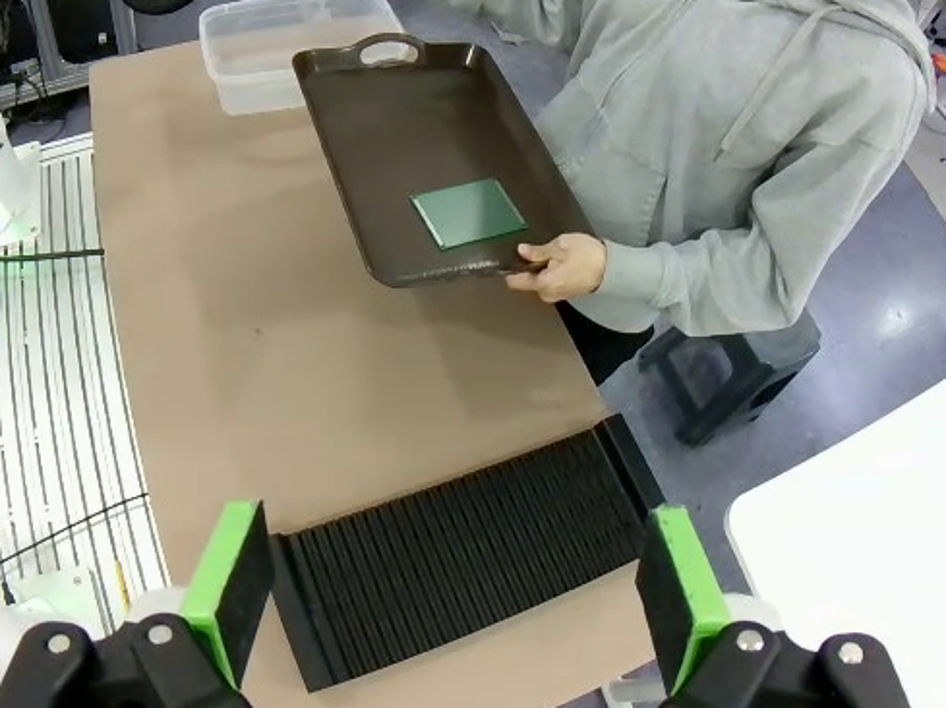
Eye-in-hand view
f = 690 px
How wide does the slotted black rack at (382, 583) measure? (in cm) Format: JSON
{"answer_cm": 17.6}

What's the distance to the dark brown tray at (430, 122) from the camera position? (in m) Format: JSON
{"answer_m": 0.869}

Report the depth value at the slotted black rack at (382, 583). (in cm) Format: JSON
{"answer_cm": 73.9}

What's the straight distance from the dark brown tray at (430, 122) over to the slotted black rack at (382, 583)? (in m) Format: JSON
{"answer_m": 0.568}

